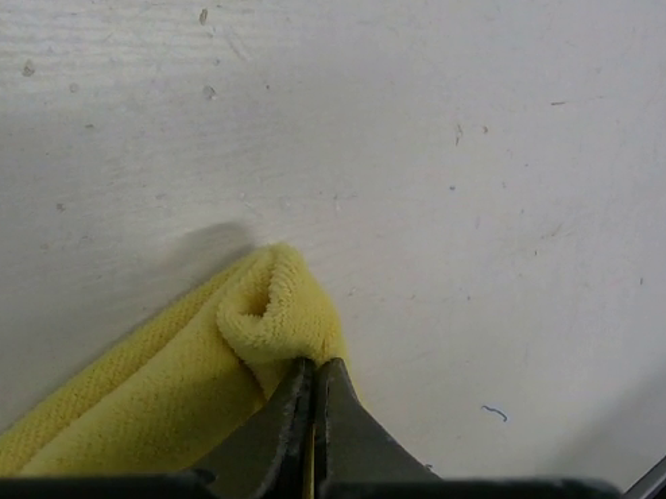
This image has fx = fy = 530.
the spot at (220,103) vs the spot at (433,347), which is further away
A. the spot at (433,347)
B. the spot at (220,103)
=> A. the spot at (433,347)
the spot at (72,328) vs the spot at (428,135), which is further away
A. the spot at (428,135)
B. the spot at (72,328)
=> A. the spot at (428,135)
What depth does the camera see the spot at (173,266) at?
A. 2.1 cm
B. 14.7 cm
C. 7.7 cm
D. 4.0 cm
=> B. 14.7 cm
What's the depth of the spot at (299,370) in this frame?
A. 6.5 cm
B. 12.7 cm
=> B. 12.7 cm
